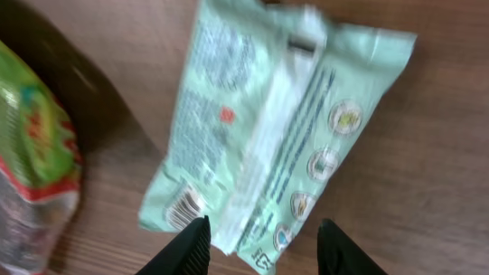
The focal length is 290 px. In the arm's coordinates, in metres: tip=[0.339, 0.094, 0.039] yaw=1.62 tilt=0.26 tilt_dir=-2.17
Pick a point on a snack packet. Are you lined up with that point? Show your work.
Snack packet: at (27, 155)
Spot straight below the gripper: (276, 191)
Gap right in the picture ≈ -0.137 m
Gap up in the picture ≈ 0.000 m
Picture right, in the arm's axes = (cos(yaw), sin(yaw)) = (cos(1.62), sin(1.62)) = (-0.049, 0.999)
Picture up, in the arm's axes = (-sin(yaw), cos(yaw)) = (-0.999, -0.049)
Move = gap right * picture right + gap up * picture up = -0.137 * (-0.049, 0.999) + 0.000 * (-0.999, -0.049) = (0.007, -0.137) m
New position = tip + move = (0.339, 0.094) + (0.007, -0.137) = (0.346, -0.043) m
Length of the move = sqrt(0.007^2 + (-0.137)^2) = 0.137 m
Lined up (within 0.02 m)? 0.137 >= 0.02, so no
